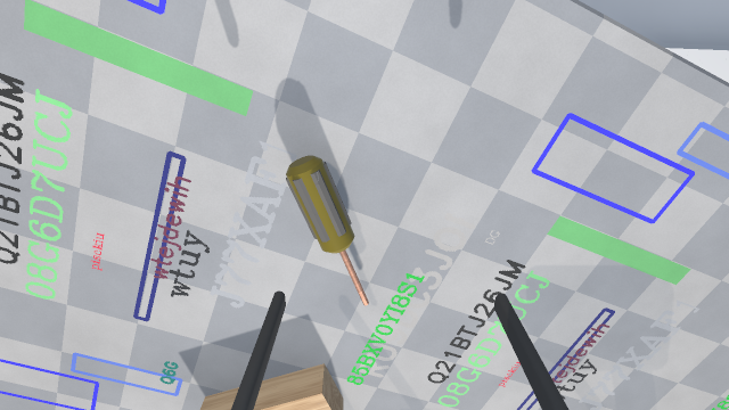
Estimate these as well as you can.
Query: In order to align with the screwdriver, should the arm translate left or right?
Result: left
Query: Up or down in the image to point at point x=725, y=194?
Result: up
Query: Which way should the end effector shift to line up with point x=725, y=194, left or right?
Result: right
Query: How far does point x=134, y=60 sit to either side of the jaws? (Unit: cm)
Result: left 11.0
